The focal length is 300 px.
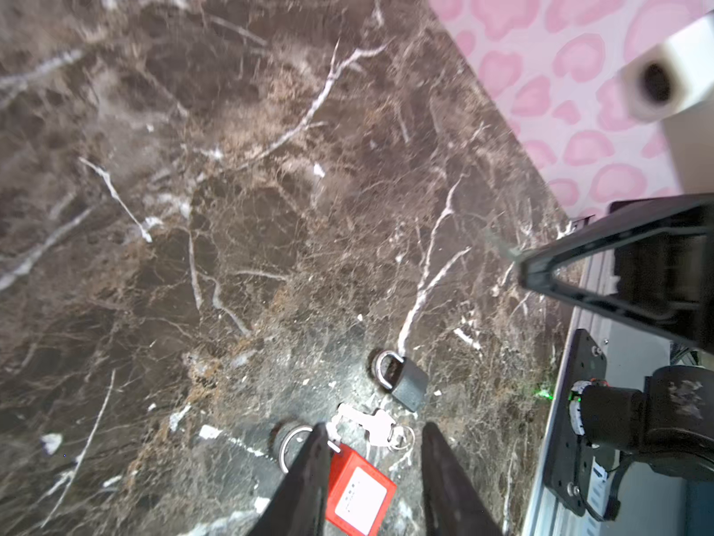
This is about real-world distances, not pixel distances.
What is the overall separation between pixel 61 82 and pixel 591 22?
534mm

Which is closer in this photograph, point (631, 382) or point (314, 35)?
point (314, 35)

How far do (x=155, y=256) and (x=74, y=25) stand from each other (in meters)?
0.141

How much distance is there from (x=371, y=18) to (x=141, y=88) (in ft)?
0.789

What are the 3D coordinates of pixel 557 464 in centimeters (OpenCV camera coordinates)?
(22.0, 20.1, 31.6)

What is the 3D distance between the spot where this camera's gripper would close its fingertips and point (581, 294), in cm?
13.2

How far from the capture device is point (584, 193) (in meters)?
0.492

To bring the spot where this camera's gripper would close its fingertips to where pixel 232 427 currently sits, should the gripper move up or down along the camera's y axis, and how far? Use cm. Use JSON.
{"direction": "down", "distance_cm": 4.1}

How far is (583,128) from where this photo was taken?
0.436m

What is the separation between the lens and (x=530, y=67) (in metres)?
0.425

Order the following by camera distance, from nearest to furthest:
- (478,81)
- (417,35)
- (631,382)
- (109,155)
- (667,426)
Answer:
1. (109,155)
2. (667,426)
3. (417,35)
4. (478,81)
5. (631,382)

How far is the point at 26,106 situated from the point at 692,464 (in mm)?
530

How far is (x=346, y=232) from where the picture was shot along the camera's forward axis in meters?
0.255

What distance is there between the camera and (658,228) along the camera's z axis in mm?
132

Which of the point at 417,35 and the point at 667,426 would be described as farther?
the point at 417,35

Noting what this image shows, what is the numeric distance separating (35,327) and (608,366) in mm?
597

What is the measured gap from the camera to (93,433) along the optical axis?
162mm

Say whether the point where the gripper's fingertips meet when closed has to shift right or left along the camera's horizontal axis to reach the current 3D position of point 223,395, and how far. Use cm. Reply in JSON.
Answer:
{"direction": "left", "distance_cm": 8.7}

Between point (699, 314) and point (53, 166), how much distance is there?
0.336 metres

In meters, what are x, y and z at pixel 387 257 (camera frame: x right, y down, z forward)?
(0.028, -0.009, 0.271)

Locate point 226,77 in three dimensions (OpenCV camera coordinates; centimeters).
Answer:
(-9.7, -13.4, 23.2)

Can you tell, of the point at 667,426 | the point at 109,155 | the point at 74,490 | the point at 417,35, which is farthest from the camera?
the point at 417,35

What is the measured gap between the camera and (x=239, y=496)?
18.5 cm

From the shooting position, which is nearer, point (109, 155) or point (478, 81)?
point (109, 155)

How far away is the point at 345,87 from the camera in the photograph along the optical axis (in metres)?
0.286

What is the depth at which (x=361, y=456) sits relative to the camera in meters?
0.206

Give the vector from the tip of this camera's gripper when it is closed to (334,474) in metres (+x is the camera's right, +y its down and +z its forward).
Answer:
(-0.019, 0.077, 0.106)
